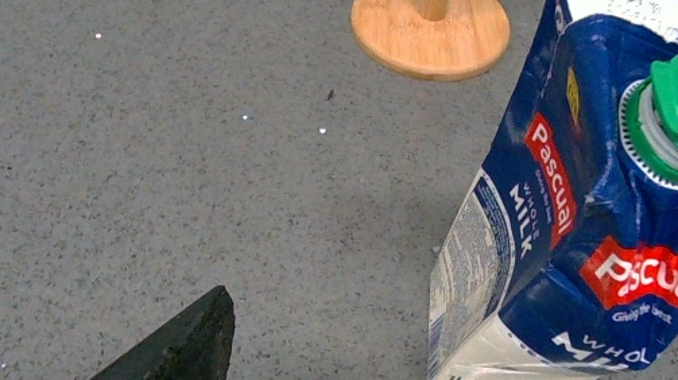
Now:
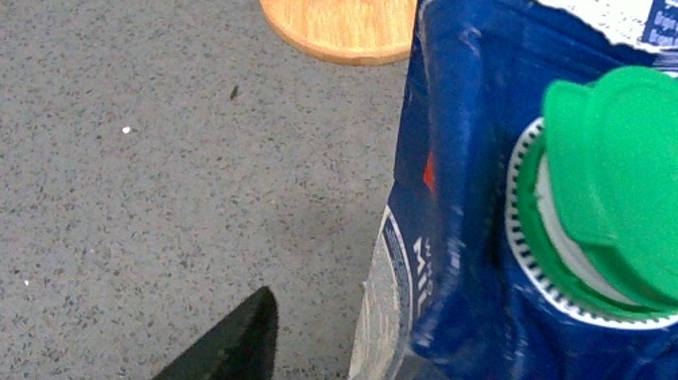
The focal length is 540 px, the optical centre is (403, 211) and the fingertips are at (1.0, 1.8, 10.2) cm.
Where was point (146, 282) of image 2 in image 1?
[261, 232]
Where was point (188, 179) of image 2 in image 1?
[294, 158]
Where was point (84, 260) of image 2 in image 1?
[213, 212]
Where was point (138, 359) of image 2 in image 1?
[256, 288]
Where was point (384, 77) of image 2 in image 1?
[452, 91]
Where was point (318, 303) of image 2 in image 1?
[397, 260]
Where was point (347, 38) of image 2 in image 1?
[423, 58]
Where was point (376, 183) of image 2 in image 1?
[445, 173]
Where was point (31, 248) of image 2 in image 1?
[173, 200]
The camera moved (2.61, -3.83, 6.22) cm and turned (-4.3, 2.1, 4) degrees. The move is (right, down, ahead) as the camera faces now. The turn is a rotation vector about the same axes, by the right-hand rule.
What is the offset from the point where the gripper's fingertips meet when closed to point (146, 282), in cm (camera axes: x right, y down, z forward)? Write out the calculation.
Same point in image 1: (261, 232)
Lens distortion: small
Corrected for the turn = (261, 232) rotated by (4.3, -2.1, -4) degrees = (240, 202)
Shift in x = 240 - 146 = 94 px
Pixels from centre = 240 - 403 = -163 px
Depth = (focal length * move right - pixels from centre * move ahead) / shift = (540 * 2.61 - (-163) * 6.22) / 94 = (1409.4 - (-1013.86)) / 94 = 2423.26 / 94 = 25.8 cm
Right of the camera = (x - centre x) * depth / focal length = (146 - 403) * 25.8 / 540 = -12.3 cm
Down from the camera = (y - centre y) * depth / focal length = (282 - 211) * 25.8 / 540 = 3.4 cm
Offset = (right, down, depth) - fingertips = (-12.3, 3.4, 25.8) - (1.0, 1.8, 10.2) = (-13.3, 1.6, 15.6) cm
Between the fingers? no
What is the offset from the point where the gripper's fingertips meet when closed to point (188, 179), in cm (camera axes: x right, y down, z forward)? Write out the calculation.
Same point in image 1: (294, 158)
Lens distortion: small
Corrected for the turn = (294, 158) rotated by (4.3, -2.1, -4) degrees = (267, 125)
Shift in x = 267 - 188 = 79 px
Pixels from centre = 267 - 403 = -136 px
Depth = (focal length * move right - pixels from centre * move ahead) / shift = (540 * 2.61 - (-136) * 6.22) / 79 = (1409.4 - (-845.92)) / 79 = 2255.32 / 79 = 28.5 cm
Right of the camera = (x - centre x) * depth / focal length = (188 - 403) * 28.5 / 540 = -11.3 cm
Down from the camera = (y - centre y) * depth / focal length = (179 - 211) * 28.5 / 540 = -1.7 cm
Offset = (right, down, depth) - fingertips = (-11.3, -1.7, 28.5) - (1.0, 1.8, 10.2) = (-12.3, -3.5, 18.3) cm
Between the fingers? no
